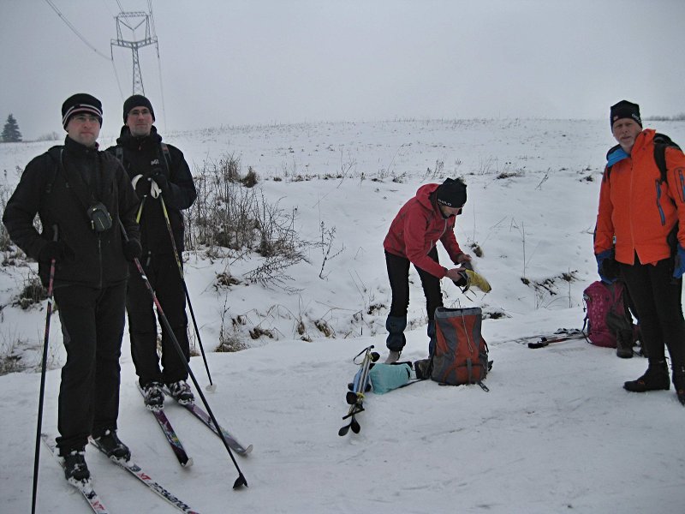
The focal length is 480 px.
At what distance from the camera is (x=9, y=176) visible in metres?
11.8

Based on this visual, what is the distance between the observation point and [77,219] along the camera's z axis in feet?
9.57

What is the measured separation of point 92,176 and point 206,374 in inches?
89.8

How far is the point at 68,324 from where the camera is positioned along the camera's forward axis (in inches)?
114

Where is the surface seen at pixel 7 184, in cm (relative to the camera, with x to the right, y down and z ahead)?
(-712, -154, 1015)

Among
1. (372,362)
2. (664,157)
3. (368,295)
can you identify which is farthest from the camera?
(368,295)

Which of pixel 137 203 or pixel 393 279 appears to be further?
pixel 393 279

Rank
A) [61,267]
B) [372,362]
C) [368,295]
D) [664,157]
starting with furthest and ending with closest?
[368,295], [372,362], [664,157], [61,267]

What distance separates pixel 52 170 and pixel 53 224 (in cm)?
32

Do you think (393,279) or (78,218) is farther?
(393,279)

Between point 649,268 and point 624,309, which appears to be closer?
point 649,268

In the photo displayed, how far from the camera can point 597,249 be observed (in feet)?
13.0

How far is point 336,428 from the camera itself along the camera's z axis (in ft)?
12.0

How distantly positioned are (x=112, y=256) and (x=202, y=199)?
5919 millimetres

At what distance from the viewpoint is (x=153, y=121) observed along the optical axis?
3.84m

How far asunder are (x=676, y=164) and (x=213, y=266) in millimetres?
5727

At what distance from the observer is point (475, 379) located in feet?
13.6

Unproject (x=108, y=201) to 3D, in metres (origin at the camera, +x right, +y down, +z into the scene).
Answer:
(-1.52, -0.36, 3.09)

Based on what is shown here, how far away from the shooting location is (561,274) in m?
8.37

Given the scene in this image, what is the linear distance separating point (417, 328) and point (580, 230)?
5.61m

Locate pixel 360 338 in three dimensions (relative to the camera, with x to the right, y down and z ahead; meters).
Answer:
(0.22, 0.96, 5.60)

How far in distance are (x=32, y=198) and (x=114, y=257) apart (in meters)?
0.57

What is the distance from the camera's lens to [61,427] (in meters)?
2.94
